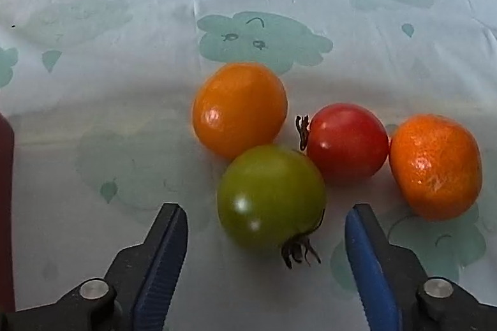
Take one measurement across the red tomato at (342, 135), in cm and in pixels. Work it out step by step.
Actual span ≈ 3.0 cm
Edges: (332, 105), (358, 180)
Span in the image = √((358 − 332)² + (180 − 105)²) = 79 px
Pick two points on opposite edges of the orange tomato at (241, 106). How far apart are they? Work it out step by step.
Actual span ≈ 3.7 cm
Edges: (193, 127), (284, 89)
Span in the image = √((284 − 193)² + (127 − 89)²) = 99 px
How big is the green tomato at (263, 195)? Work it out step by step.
Actual span ≈ 3.5 cm
Edges: (217, 197), (326, 194)
Span in the image = √((326 − 217)² + (197 − 194)²) = 109 px
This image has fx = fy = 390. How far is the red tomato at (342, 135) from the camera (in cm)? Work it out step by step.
Distance = focal length × actual span / span in the image = 390 × 3.0 / 79 = 14.8 cm
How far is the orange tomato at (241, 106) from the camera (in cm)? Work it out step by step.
Distance = focal length × actual span / span in the image = 390 × 3.7 / 99 = 14.6 cm
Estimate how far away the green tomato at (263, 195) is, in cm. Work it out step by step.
Distance = focal length × actual span / span in the image = 390 × 3.5 / 109 = 12.5 cm
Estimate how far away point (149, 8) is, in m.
0.202
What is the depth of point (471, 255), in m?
0.138
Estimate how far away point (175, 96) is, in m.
0.172
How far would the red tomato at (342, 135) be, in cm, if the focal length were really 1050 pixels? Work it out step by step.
Distance = focal length × actual span / span in the image = 1050 × 3.0 / 79 = 39.9 cm
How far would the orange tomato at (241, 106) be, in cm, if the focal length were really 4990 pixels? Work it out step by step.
Distance = focal length × actual span / span in the image = 4990 × 3.7 / 99 = 186.5 cm
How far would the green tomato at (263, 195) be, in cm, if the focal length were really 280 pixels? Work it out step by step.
Distance = focal length × actual span / span in the image = 280 × 3.5 / 109 = 9.0 cm
